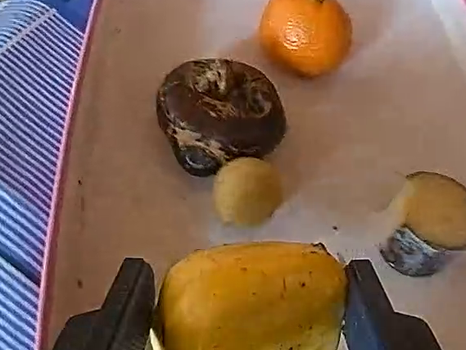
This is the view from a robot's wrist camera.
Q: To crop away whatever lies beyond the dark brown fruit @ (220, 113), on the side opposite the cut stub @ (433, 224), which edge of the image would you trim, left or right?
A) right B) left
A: B
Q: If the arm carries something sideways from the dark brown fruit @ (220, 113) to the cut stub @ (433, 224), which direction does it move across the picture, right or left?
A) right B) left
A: A
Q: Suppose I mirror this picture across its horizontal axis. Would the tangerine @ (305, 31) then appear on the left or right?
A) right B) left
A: A
